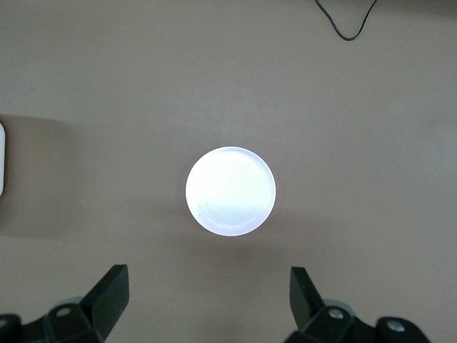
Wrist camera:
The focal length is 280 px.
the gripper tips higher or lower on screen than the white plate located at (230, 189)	lower
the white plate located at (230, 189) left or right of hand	right
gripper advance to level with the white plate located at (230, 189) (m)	0.414
